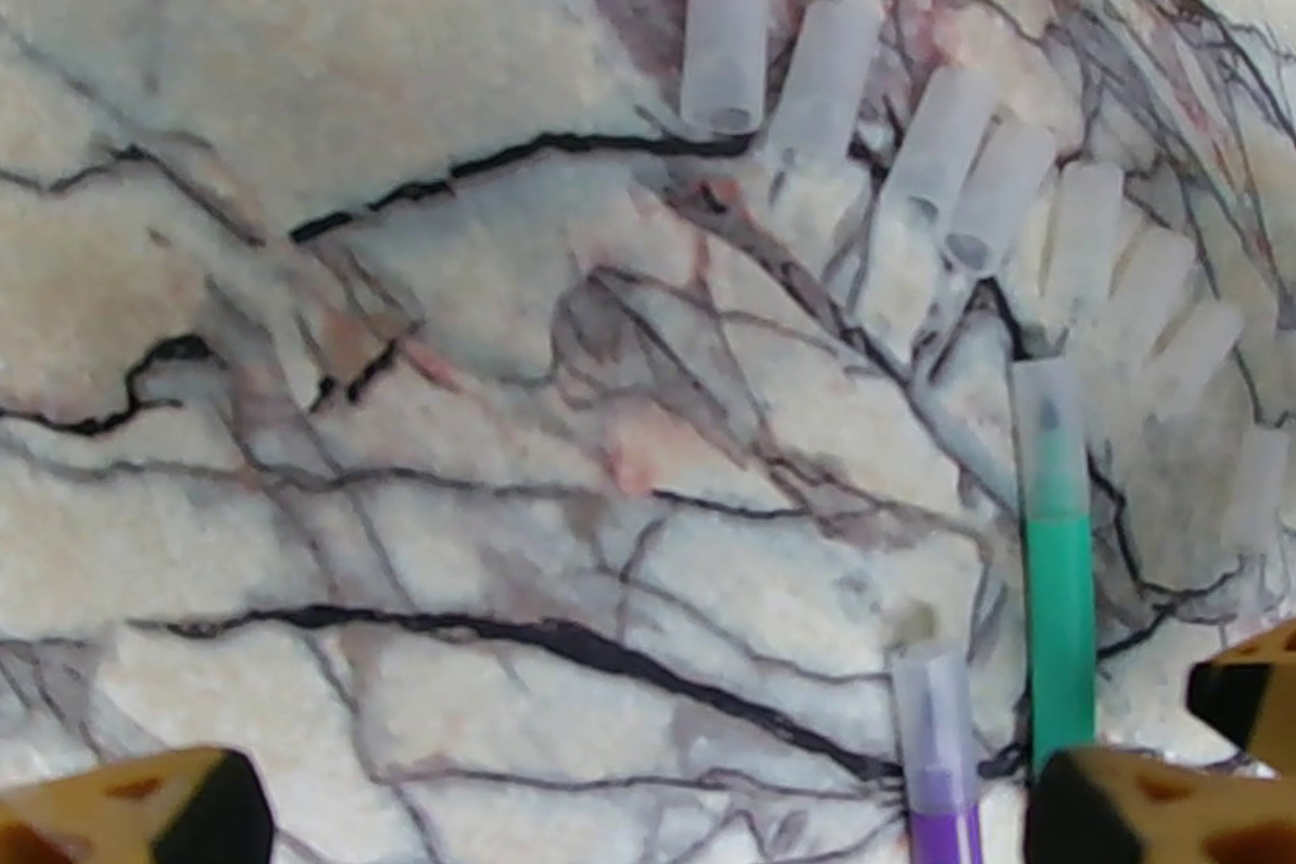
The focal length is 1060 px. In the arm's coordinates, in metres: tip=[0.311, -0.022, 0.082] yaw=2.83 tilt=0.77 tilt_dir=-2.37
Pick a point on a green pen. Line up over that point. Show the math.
Green pen: pixel (1053, 469)
Spot straight below the gripper: (402, 660)
Offset right in the image ≈ 0.140 m
Offset up in the image ≈ 0.031 m
Image right, in the arm's axes = (cos(yaw), sin(yaw)) = (cos(2.83), sin(2.83)) = (-0.952, 0.307)
Image up, in the arm's axes = (-sin(yaw), cos(yaw)) = (-0.307, -0.952)
Move = offset right × image right + offset up × image up = 0.140 × (-0.952, 0.307) + 0.031 × (-0.307, -0.952) = (-0.143, 0.013) m
New position = tip + move = (0.311, -0.022) + (-0.143, 0.013) = (0.168, -0.009) m
Distance to move = √((-0.143)² + 0.013²) = 0.144 m
Lined up to begin with (within 0.02 m)? 0.144 ≥ 0.02, so no
